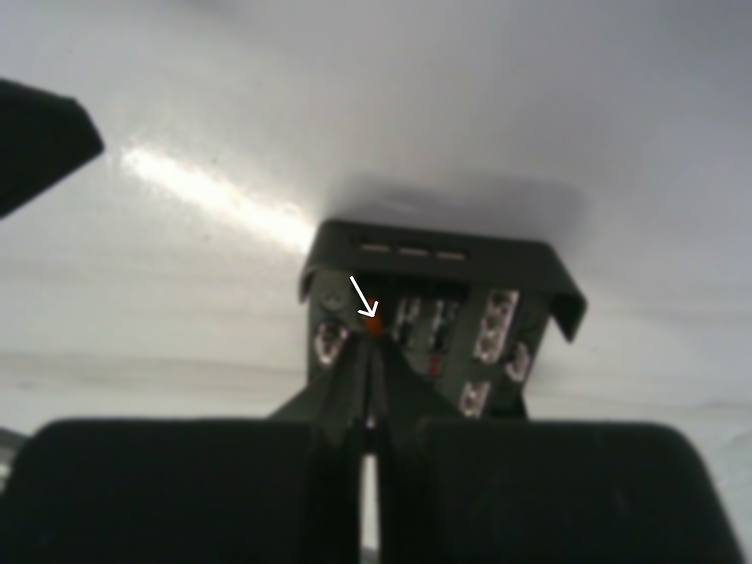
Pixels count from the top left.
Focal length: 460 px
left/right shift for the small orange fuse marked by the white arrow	4 mm right
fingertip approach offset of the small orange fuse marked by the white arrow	7 mm
